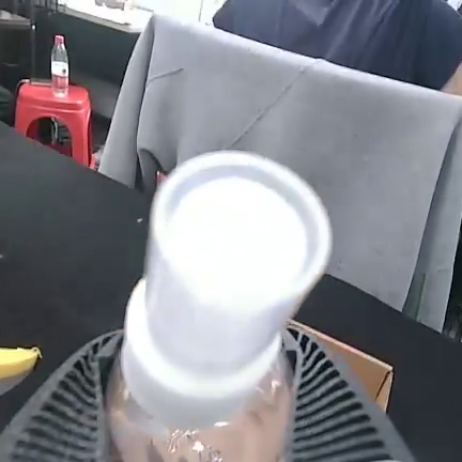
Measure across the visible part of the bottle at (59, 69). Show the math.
Actual span: about 24.0 cm
Edges: (59, 35), (59, 96)
Span in pixels = 96 - 35 = 61 px
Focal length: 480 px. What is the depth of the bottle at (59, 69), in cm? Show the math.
Distance = focal length * actual span / span in pixels = 480 * 24.0 / 61 = 188.9 cm
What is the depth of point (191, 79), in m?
0.67
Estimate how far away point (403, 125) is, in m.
0.58
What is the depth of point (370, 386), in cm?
36.9
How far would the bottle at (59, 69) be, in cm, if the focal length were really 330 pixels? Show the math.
Distance = focal length * actual span / span in pixels = 330 * 24.0 / 61 = 129.8 cm
